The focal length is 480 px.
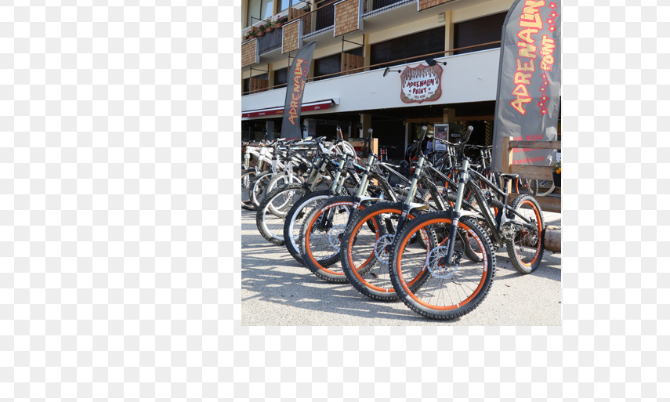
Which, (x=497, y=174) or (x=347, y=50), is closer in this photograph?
(x=497, y=174)

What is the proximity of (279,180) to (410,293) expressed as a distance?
3.73m

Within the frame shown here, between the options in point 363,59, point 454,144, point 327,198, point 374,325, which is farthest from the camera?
point 363,59

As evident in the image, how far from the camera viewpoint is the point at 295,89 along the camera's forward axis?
37.9 ft

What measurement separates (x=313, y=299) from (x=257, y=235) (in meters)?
2.34

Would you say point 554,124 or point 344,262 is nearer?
point 344,262

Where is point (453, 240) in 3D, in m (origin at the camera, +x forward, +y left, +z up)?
(2.99, -0.73, -0.24)

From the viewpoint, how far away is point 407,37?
49.5ft

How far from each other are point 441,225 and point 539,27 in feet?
11.2

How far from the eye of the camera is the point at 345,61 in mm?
15949

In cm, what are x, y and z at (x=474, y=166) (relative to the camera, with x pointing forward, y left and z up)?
(407, -118, 29)

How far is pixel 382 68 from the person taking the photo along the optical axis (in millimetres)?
13688

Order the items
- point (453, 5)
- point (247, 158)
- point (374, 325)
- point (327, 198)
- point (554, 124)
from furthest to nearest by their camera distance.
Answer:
point (453, 5) > point (247, 158) > point (554, 124) > point (327, 198) > point (374, 325)

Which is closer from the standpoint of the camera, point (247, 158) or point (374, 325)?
point (374, 325)

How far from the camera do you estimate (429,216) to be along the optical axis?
2990 mm

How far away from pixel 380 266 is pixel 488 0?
10769 millimetres

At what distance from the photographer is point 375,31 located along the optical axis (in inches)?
629

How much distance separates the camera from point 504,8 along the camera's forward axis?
1195cm

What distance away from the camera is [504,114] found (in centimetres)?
545

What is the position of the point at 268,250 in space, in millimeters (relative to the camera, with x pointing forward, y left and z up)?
(4816, 667, -494)

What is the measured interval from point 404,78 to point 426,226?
10.4m

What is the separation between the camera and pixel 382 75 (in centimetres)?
1359

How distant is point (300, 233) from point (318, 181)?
0.93m
